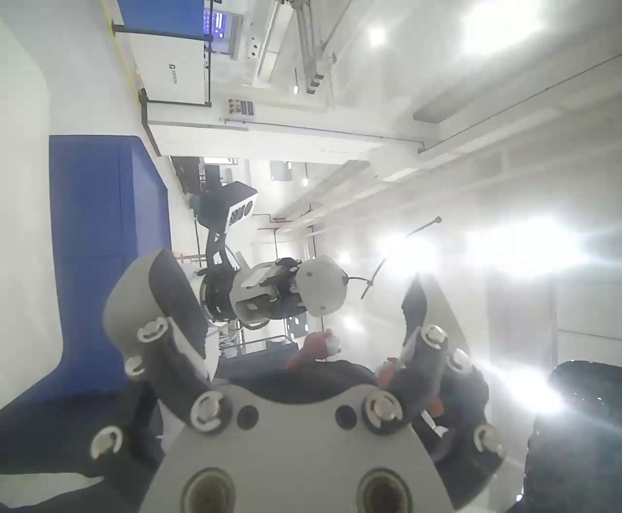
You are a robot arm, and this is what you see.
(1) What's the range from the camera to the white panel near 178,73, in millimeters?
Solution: Roughly 3313 mm from the viewpoint.
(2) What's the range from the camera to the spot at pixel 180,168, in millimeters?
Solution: Roughly 6226 mm from the viewpoint.
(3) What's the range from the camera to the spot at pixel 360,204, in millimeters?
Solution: Roughly 8262 mm from the viewpoint.
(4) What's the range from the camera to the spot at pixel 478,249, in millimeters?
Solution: Roughly 5638 mm from the viewpoint.
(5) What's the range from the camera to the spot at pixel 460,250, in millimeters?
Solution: Roughly 5954 mm from the viewpoint.
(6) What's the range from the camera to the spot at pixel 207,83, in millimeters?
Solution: Roughly 3621 mm from the viewpoint.
